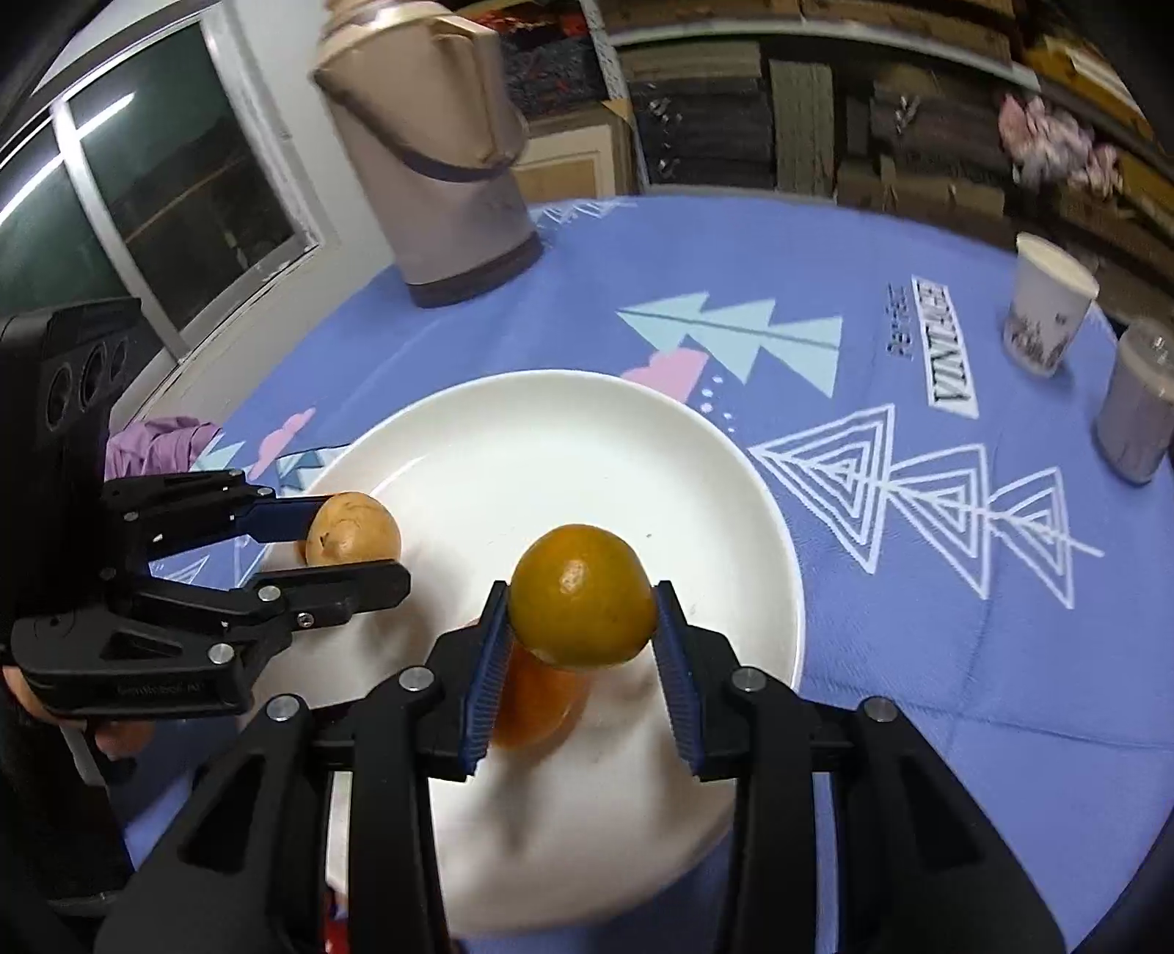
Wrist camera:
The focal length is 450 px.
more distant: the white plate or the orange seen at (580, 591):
The white plate.
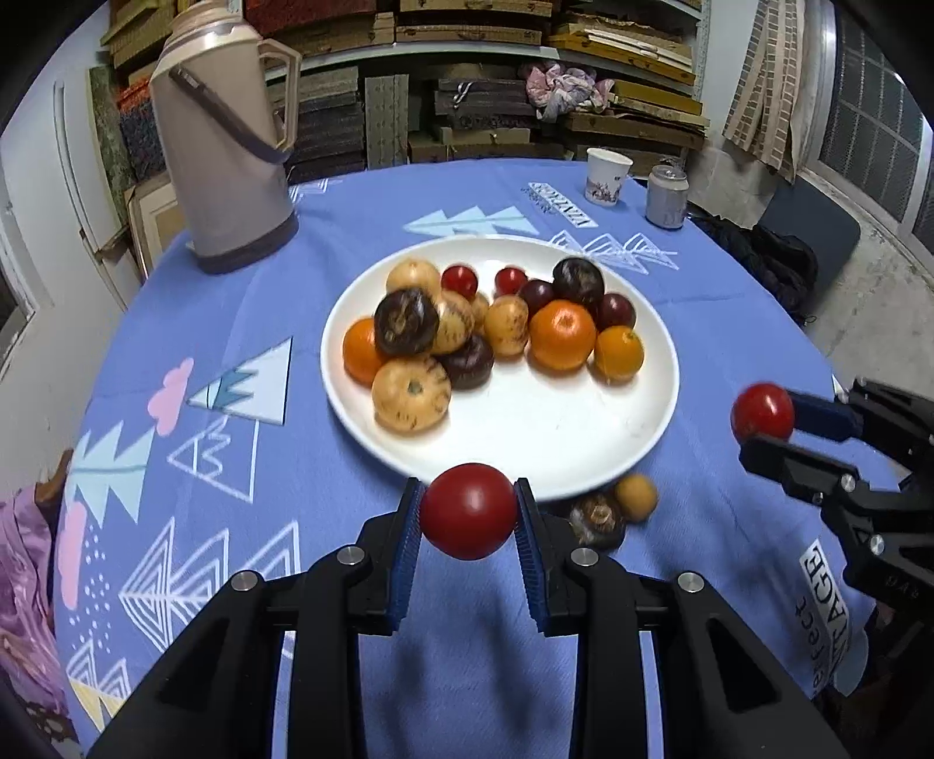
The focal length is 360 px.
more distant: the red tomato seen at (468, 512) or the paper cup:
The paper cup.
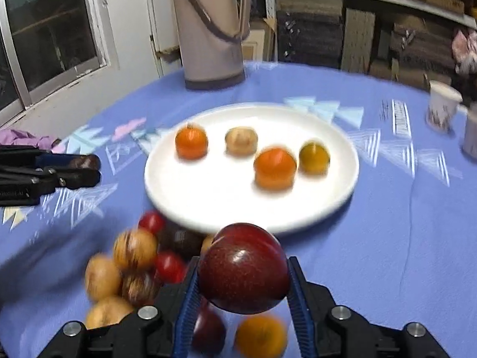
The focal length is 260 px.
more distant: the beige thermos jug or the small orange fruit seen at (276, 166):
The beige thermos jug.
